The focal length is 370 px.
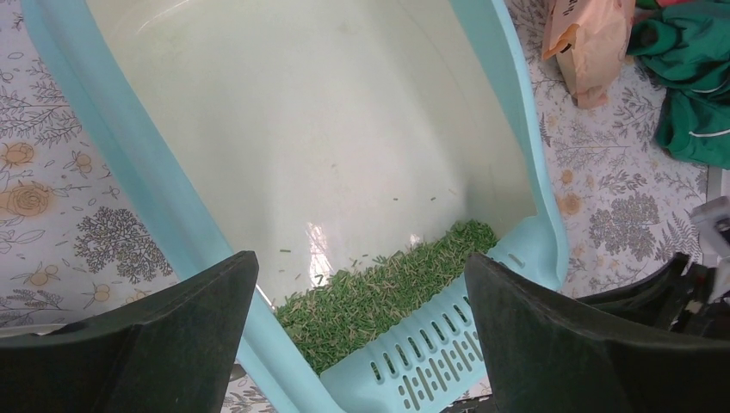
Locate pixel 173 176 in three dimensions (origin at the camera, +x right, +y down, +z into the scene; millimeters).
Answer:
(-107, -19, 203)

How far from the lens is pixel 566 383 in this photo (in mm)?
75

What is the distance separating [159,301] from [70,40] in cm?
17.8

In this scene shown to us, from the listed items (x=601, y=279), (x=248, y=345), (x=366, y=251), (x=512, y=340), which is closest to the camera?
(x=512, y=340)

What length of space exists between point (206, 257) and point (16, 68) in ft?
0.884

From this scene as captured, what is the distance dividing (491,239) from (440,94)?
18.8cm

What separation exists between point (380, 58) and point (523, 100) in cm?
18.2

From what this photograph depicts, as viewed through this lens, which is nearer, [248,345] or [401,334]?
[248,345]

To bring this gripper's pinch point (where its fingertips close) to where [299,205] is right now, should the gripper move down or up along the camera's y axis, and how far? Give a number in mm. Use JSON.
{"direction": "up", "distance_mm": 24}

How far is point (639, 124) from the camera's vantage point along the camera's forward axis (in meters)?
0.572

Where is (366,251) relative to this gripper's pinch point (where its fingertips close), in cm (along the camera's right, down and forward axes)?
(0.1, 2.7, 26.0)

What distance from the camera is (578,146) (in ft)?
1.723

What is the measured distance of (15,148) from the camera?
306mm

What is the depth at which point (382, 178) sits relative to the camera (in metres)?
0.419

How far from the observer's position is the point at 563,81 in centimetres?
52.0

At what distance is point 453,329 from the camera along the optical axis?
333 millimetres

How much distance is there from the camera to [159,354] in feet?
0.261

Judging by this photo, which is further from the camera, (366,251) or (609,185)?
(609,185)

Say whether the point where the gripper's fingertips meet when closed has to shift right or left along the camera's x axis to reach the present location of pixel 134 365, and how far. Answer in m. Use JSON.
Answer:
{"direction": "left", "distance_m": 0.043}

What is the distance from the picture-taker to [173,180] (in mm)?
203

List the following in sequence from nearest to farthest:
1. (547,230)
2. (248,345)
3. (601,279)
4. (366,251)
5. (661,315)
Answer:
(248,345) → (661,315) → (547,230) → (366,251) → (601,279)

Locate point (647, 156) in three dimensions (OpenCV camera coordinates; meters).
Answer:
(0.442, -0.086, 0.576)

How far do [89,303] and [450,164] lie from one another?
393mm

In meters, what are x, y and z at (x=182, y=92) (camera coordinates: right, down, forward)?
(-0.176, -0.113, 0.351)

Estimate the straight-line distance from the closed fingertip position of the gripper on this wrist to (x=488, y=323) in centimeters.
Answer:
5.4

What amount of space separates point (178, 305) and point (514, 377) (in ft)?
0.295

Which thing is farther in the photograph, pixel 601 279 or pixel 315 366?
pixel 601 279
